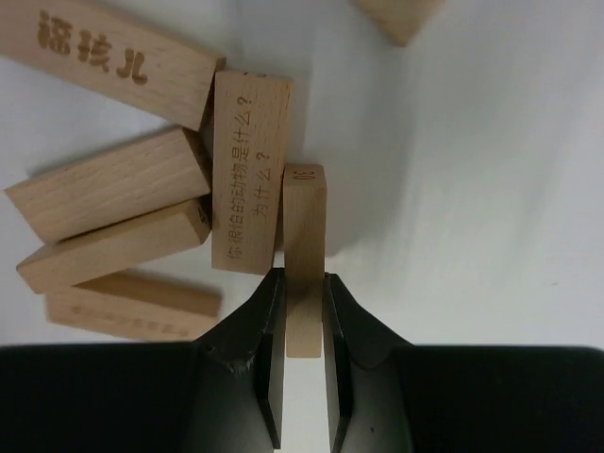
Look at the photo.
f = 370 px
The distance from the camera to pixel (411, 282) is 166 millimetres.
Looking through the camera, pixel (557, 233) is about 153 millimetres away.
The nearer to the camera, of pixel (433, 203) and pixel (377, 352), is pixel (377, 352).
